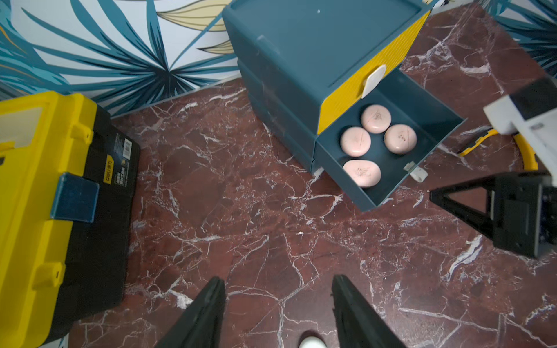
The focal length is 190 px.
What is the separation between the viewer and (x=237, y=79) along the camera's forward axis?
52.4cm

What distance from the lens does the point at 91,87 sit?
466mm

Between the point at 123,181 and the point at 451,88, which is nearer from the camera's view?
the point at 123,181

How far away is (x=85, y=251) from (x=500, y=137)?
798 millimetres

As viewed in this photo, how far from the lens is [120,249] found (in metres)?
0.379

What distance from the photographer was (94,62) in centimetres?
42.5

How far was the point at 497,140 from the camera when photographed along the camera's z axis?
405 millimetres

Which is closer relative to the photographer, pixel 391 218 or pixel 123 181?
pixel 391 218

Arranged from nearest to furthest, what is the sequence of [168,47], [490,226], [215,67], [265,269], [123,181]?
[490,226] < [265,269] < [123,181] < [168,47] < [215,67]

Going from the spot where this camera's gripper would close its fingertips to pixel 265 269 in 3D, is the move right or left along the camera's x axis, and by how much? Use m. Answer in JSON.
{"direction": "left", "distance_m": 0.025}

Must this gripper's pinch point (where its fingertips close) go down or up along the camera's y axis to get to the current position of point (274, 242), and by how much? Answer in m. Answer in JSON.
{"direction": "down", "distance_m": 0.077}

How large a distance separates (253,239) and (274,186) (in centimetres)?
10.9

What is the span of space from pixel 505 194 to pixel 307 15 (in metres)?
0.288

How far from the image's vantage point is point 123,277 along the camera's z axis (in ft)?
1.245

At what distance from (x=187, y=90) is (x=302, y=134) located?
1.349 ft

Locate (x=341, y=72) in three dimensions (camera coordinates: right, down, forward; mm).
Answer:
(73, -108, 222)

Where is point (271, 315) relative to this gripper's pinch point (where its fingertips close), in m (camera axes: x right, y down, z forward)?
(-0.012, 0.186, 0.249)

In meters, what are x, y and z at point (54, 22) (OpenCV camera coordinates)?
(-0.404, -0.256, 0.352)

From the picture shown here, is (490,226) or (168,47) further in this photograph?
(168,47)

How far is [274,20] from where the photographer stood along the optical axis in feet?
0.851

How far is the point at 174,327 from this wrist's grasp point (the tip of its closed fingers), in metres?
0.046

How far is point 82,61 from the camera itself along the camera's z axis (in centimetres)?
41.6

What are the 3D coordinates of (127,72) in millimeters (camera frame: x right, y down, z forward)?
(-356, -223, 462)

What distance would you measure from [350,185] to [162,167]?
1.377 feet

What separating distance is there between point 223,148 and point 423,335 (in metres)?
0.492

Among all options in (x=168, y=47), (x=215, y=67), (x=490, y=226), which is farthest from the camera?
(x=215, y=67)

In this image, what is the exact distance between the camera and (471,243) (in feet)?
1.146
